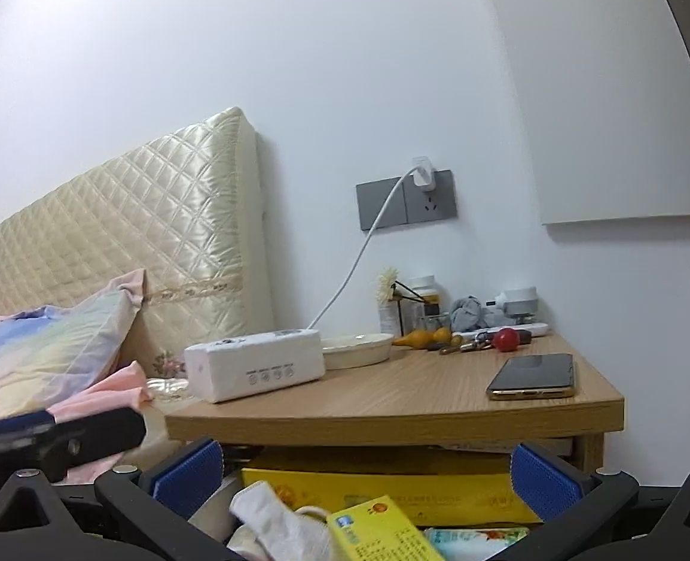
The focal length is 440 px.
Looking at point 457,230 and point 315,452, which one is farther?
point 457,230

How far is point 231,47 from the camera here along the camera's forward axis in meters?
0.886

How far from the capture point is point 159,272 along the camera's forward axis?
776 mm

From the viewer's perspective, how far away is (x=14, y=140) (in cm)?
119.1

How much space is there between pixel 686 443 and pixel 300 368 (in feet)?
2.256

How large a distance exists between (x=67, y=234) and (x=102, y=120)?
35.0 cm

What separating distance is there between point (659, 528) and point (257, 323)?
2.446ft

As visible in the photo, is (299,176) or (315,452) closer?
(315,452)

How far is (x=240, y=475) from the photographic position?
40.5 cm

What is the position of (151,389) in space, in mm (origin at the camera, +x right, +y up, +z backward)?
(-286, -152, -600)

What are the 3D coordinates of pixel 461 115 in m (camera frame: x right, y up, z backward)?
(0.198, 0.291, -0.728)

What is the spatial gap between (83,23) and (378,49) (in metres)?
1.033

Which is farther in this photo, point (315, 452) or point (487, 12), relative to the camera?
point (487, 12)

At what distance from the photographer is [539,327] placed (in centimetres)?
60.5

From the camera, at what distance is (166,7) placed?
0.956m

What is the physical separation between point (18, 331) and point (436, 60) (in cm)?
102.9

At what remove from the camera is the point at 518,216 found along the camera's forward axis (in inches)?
27.52

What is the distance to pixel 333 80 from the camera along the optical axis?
0.807 metres

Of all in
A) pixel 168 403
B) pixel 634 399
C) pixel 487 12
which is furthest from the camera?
pixel 487 12

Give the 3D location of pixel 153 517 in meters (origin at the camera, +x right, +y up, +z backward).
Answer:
(-0.035, -0.041, -0.067)

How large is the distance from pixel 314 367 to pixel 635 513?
0.427 meters

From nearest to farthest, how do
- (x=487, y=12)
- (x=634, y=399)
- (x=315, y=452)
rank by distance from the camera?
1. (x=315, y=452)
2. (x=634, y=399)
3. (x=487, y=12)

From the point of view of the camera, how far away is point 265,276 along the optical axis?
2.714 ft
